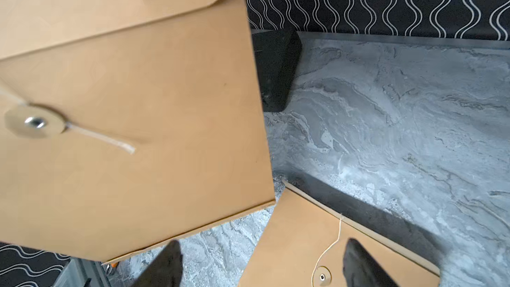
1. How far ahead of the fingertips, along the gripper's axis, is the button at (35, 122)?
approx. 5.6 centimeters
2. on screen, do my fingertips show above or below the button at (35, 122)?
below
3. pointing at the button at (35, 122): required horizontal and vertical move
left: 13.2 centimeters, up: 2.7 centimeters
